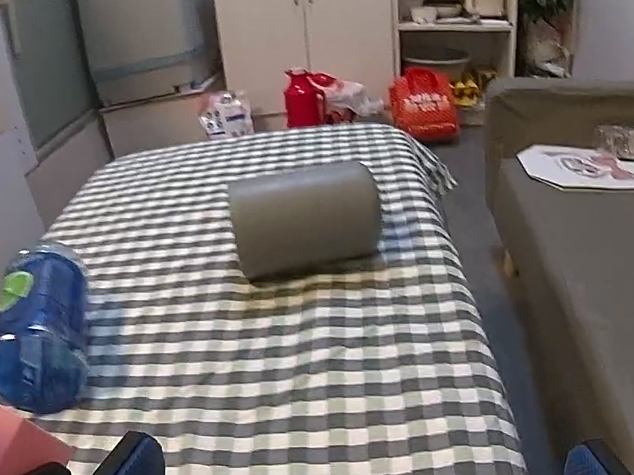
[request] To get the grey cylinder near [317, 216] sliding away from the blue plastic bottle near [39, 368], which side of it do I hit, left or right, camera view?
[reply] left
[request] If a robot cleared objects in order of distance from the camera, farthest first, would the blue plastic bottle near [39, 368] be cleared before the red flask?
[reply] no
[request] A caption banner slides in from one edge of the photo. From which edge, top or bottom, must it come to cover the red flask before the grey cylinder near [317, 216]?
[reply] top
[request] If someone meant to list the blue plastic bottle near [39, 368] and the grey cylinder near [317, 216] from right to left but mistakenly went left to right, which would they name first, the blue plastic bottle near [39, 368] or the grey cylinder near [317, 216]?
[reply] the blue plastic bottle
[request] If the camera focused exactly on the red flask, would the grey cylinder near [317, 216] be blurred because it lies in front of the focus or behind the focus?
[reply] in front of the focus
